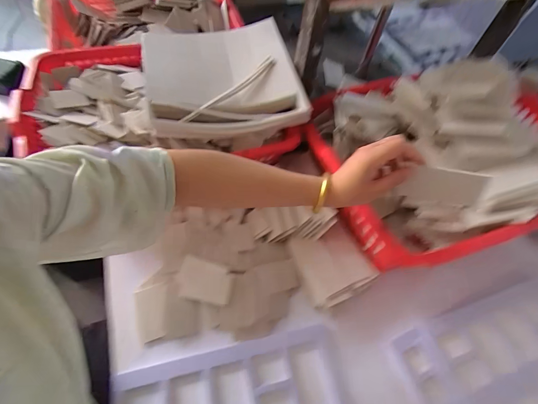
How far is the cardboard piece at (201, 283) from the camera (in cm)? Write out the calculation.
Edges: (177, 273), (231, 291)
True size: about 10.3 cm
Size in pixels = sqrt((231 - 177)^2 + (291 - 273)^2) = 57 px
Focal length: about 300 px
Depth = focal length * true size / size in pixels = 300 * 10.3 / 57 = 54.2 cm
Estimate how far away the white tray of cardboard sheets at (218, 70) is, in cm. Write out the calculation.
Edges: (145, 93), (297, 74)
True size: about 30.2 cm
Size in pixels = sqrt((297 - 145)^2 + (93 - 74)^2) = 153 px
Depth = focal length * true size / size in pixels = 300 * 30.2 / 153 = 59.2 cm
